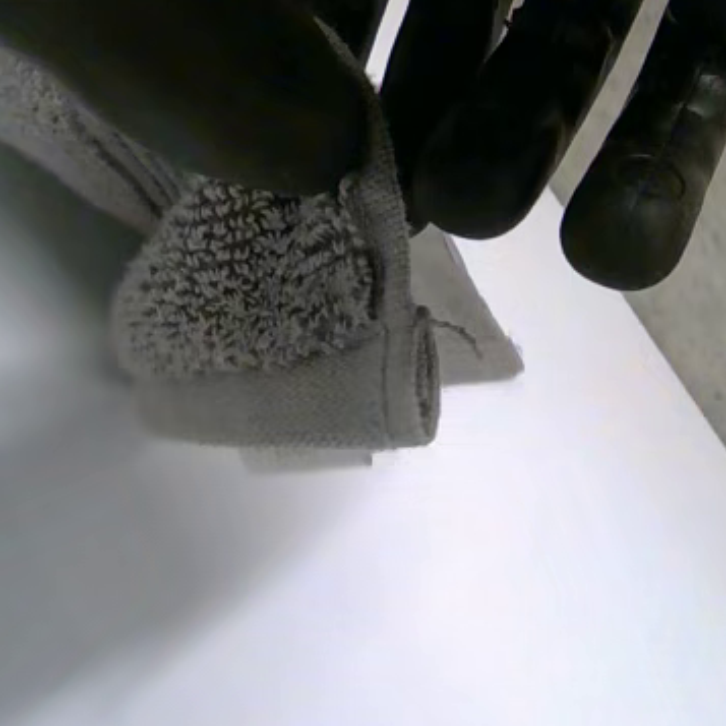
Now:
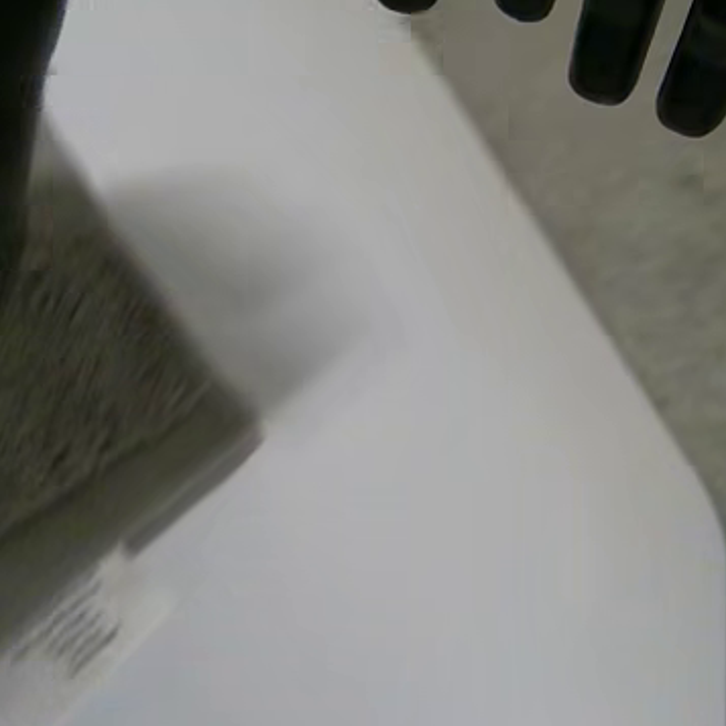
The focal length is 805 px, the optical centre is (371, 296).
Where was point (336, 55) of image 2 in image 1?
[510, 255]
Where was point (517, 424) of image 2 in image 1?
[677, 590]
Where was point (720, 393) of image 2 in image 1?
out of view
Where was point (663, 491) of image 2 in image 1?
out of view
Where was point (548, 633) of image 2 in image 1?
out of view
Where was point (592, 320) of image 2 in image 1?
out of view
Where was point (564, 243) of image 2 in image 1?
[713, 407]
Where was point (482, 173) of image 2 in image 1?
[636, 346]
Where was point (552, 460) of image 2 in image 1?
[710, 626]
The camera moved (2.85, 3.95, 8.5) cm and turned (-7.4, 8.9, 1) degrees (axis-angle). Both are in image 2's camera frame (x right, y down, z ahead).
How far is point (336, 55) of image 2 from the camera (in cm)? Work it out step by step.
Match in image 1: (510, 255)
Lens distortion: small
With the camera's turn undone = (510, 255) rotated by (7.4, -8.9, -1) degrees = (383, 149)
Disparity in y = 149 − 55 = 94 px
Pixels from centre = 149 − 296 = -147 px
Depth = (focal length × move down − pixels from centre × move ahead) / disparity = (805 × 3.95 − (-147) × 8.5) / 94 = (3179.75 − (-1249.5)) / 94 = 4429.25 / 94 = 47.1 cm
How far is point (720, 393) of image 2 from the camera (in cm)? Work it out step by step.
Match in image 1: out of view, so can't triangulate
Depth by eye ≈ 58.3 cm
